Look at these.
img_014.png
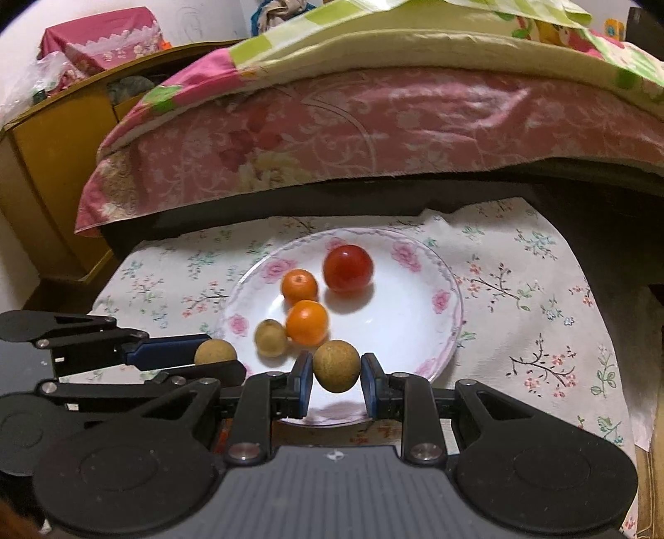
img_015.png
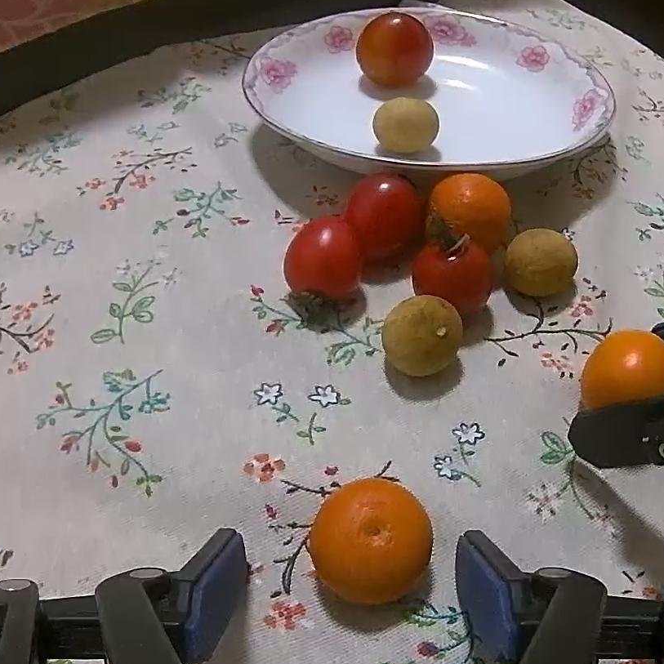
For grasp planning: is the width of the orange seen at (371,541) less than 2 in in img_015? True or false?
True.
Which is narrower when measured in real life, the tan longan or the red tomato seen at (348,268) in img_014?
The tan longan.
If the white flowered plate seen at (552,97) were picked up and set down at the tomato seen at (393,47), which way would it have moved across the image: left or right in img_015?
Left.
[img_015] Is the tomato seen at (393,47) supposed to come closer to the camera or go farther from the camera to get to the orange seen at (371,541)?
Closer.
